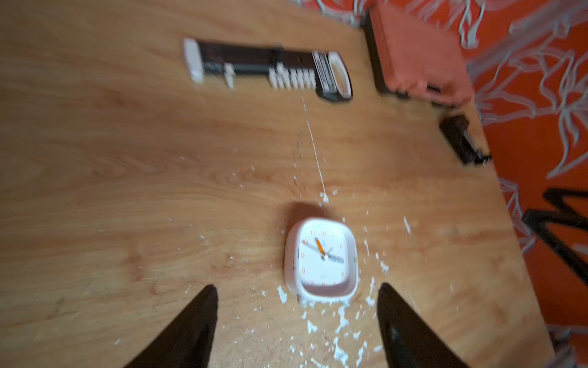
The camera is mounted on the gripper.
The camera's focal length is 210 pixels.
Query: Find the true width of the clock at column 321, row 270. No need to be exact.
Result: About 9 cm.
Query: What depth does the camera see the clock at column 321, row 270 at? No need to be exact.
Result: About 25 cm.
